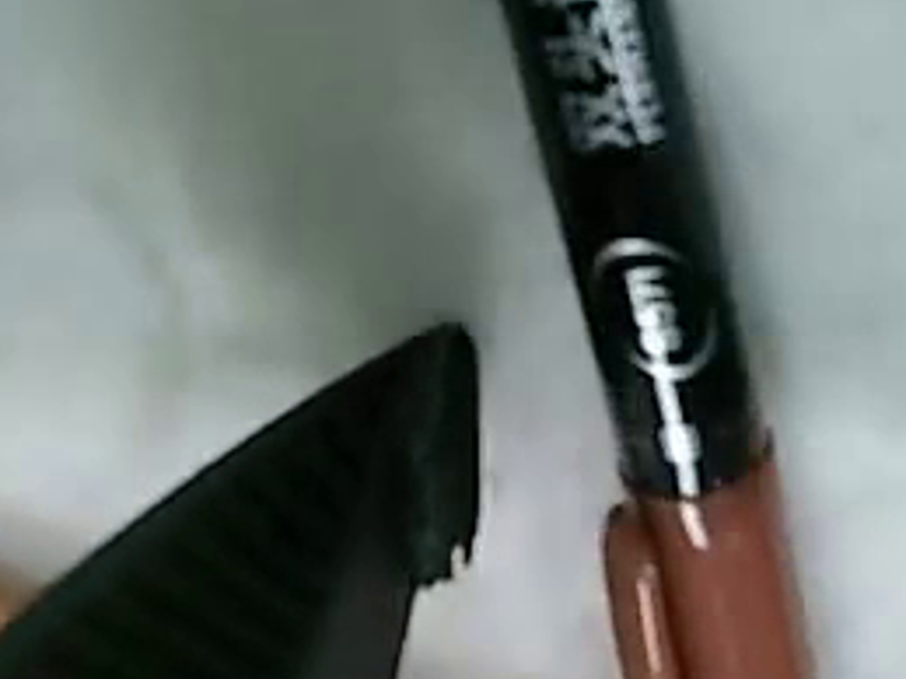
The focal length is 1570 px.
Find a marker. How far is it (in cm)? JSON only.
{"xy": [715, 659], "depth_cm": 14.7}
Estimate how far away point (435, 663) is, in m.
0.172
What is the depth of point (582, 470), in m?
0.159
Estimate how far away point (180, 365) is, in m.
0.156
